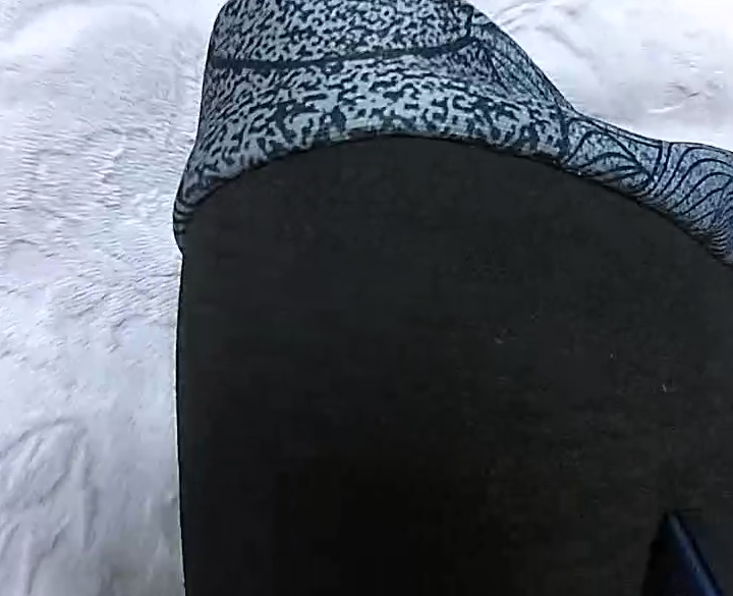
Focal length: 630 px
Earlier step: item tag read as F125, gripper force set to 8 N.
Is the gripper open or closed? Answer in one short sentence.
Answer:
It can't be told from this view, as too little of the gripper shows.
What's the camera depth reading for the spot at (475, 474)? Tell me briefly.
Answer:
Roughly 3.6 inches from the viewpoint.
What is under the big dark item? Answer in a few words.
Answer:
a white, fluffy-looking surface
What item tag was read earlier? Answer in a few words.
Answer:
F125
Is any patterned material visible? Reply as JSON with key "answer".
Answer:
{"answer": "yes"}
